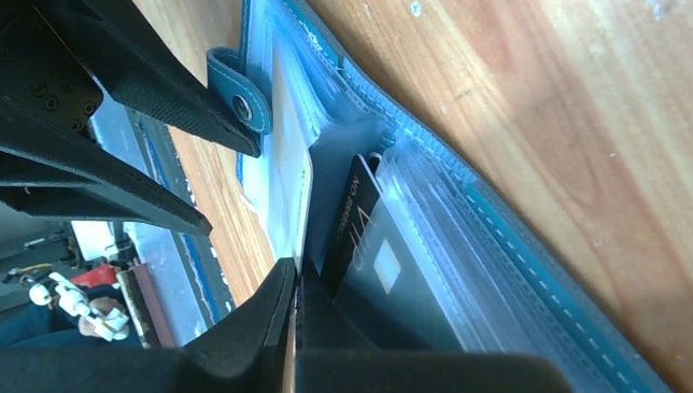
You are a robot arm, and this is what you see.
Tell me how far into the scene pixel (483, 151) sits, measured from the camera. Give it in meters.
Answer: Its depth is about 0.093 meters.
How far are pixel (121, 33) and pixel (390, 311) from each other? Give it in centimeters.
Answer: Close to 12.1 centimeters.
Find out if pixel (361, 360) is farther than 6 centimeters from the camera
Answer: no
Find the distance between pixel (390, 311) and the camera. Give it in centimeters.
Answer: Pixel (390, 311) sits about 10.3 centimeters away.
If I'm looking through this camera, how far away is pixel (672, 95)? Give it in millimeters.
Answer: Close to 64 millimeters.
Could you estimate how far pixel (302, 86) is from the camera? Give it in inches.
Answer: 4.8 inches or so.
